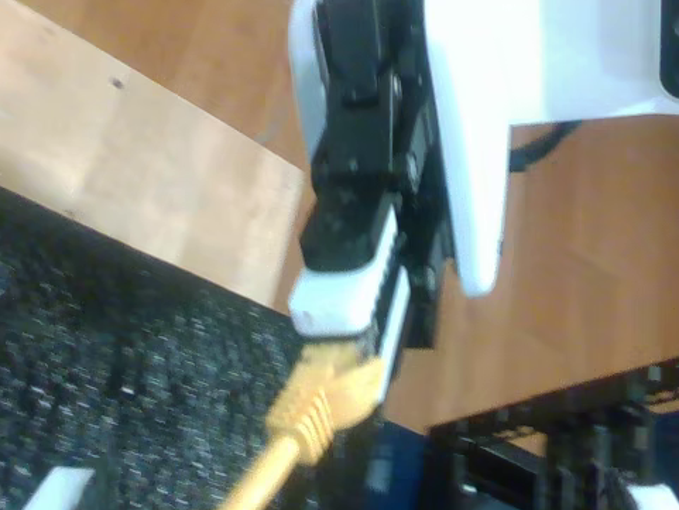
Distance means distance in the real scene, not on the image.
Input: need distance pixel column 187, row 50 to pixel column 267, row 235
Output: ~118.0 centimetres
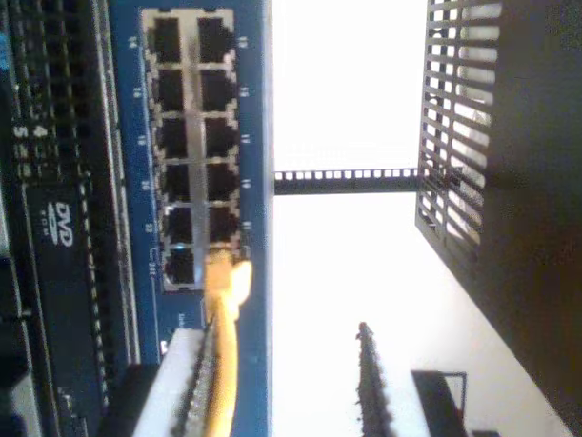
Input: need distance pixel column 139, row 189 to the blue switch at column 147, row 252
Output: ~2.1 centimetres
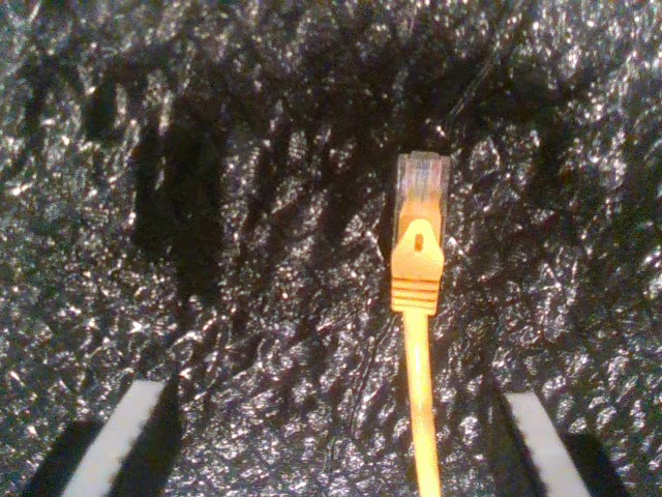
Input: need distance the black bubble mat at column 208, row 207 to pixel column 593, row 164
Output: ~9.1 centimetres
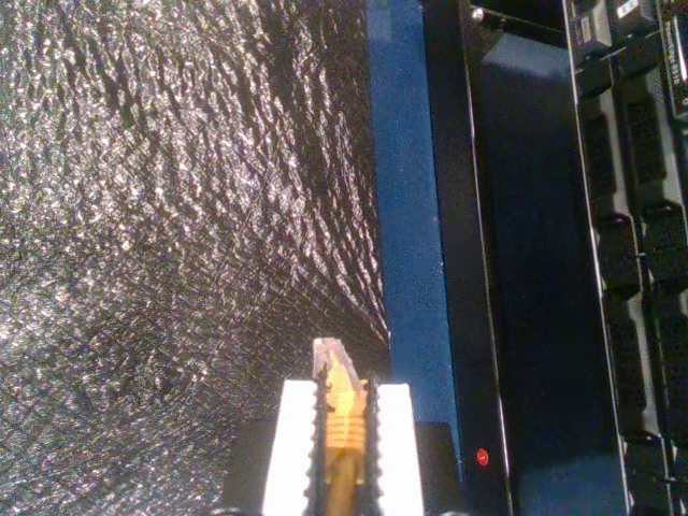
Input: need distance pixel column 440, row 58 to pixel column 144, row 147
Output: ~25.6 centimetres
